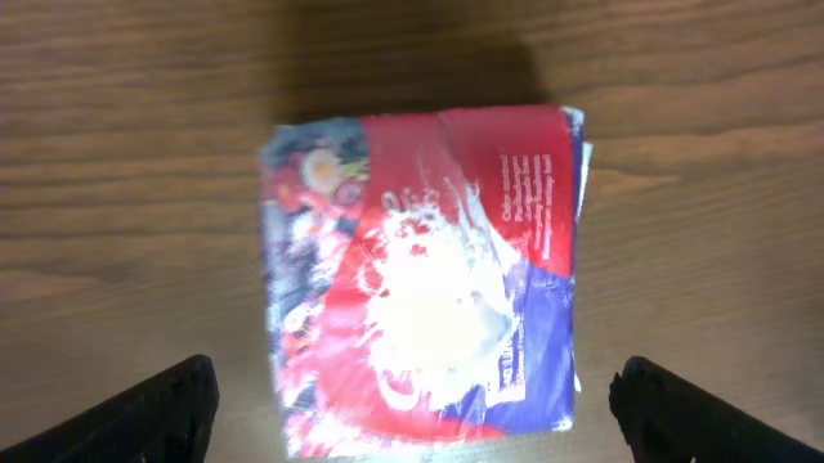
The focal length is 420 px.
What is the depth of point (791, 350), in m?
0.229
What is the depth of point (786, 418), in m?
0.235
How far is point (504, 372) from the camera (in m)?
0.153
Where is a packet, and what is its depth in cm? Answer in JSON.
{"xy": [421, 206], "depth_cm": 13.6}
